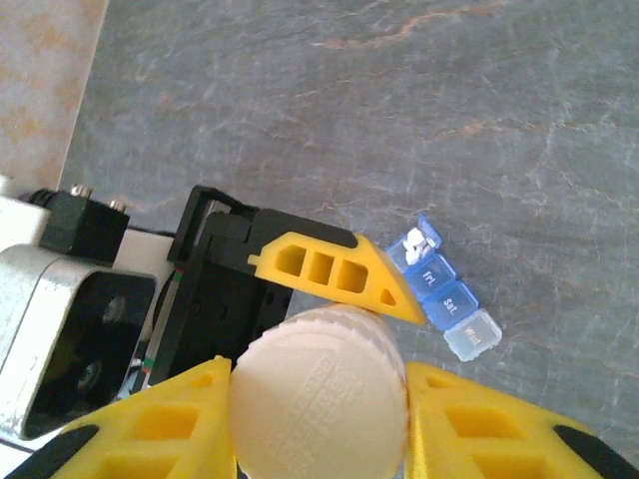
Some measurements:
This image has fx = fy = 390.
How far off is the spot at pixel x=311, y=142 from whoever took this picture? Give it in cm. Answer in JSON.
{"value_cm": 40}

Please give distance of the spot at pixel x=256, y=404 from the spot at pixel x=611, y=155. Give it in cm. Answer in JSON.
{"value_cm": 32}

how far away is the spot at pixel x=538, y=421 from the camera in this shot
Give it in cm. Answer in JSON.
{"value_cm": 6}

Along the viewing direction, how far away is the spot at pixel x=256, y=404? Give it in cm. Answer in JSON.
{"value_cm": 8}

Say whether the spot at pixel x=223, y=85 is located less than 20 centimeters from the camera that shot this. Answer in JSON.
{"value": false}

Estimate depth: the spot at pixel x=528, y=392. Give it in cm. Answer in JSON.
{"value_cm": 31}

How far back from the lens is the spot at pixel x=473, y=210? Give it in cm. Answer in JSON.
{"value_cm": 33}

